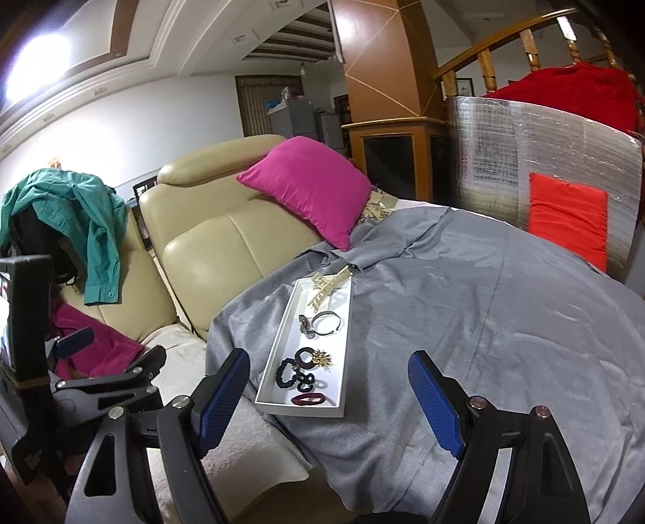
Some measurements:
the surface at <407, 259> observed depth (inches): 27.2
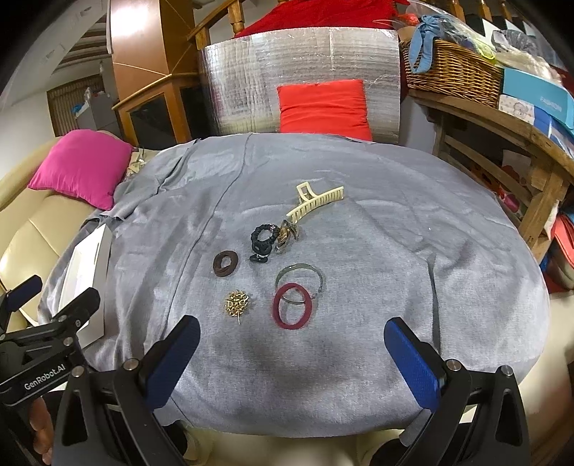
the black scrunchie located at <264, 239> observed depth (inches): 15.0
